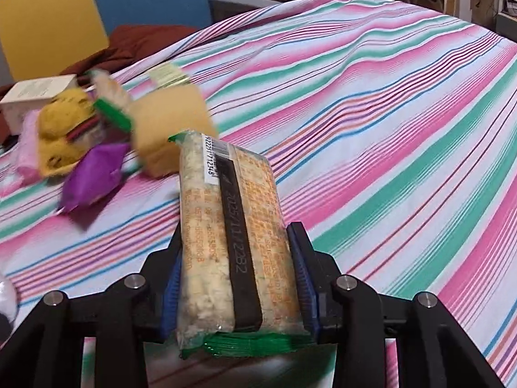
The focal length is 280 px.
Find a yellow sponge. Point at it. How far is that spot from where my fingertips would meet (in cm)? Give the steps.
Where the fingertips would meet: at (241, 231), depth ≈ 12.9 cm
Yellow sponge: at (163, 112), depth ≈ 19.0 cm
Forward = object depth - fingertip depth = 19.0 - 12.9 = 6.1 cm
Right of the fingertips ≈ -5.4 cm
Down from the fingertips ≈ -6.6 cm
Distance = sqrt(forward^2 + right^2 + down^2) = sqrt(6.1^2 + (-5.4)^2 + (-6.6)^2) = 10.5 cm
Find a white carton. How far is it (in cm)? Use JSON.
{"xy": [32, 94], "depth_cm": 25.8}
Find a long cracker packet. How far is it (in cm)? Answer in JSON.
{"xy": [239, 301], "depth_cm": 7.9}
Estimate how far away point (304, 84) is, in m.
0.25
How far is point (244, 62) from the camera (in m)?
0.31
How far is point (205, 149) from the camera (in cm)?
13.0
